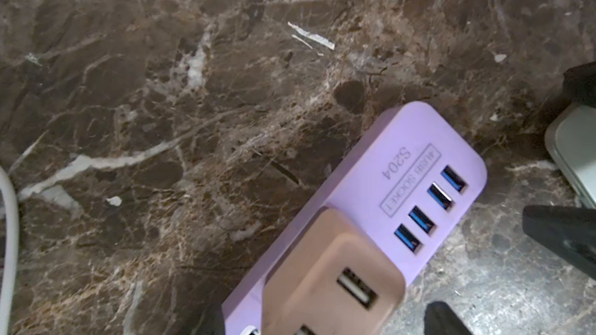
Please identify which of the purple power strip and the laptop charger is closest to the gripper fingertips. Reply in plain English.
Answer: Nearer: the laptop charger
